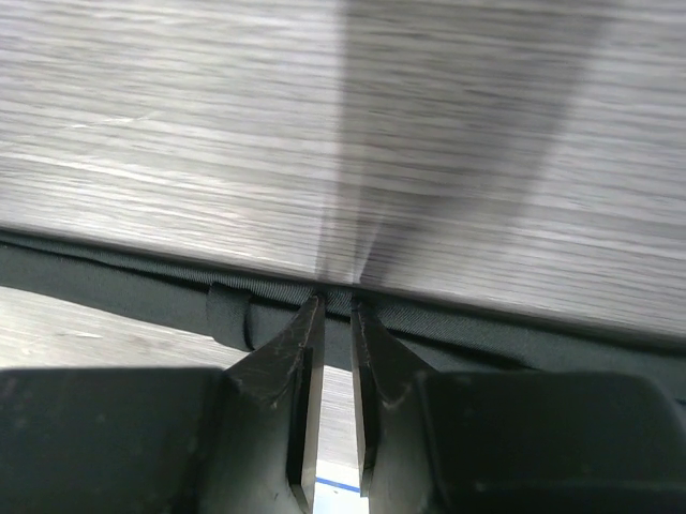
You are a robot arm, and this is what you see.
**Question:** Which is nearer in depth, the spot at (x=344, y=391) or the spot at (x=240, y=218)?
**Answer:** spot at (x=240, y=218)

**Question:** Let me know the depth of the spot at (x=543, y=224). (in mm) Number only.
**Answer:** 103

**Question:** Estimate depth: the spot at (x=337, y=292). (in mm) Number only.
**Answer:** 144

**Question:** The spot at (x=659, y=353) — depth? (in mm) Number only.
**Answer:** 125

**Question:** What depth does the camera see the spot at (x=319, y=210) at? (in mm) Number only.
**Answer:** 118

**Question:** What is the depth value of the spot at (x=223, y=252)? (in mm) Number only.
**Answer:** 145

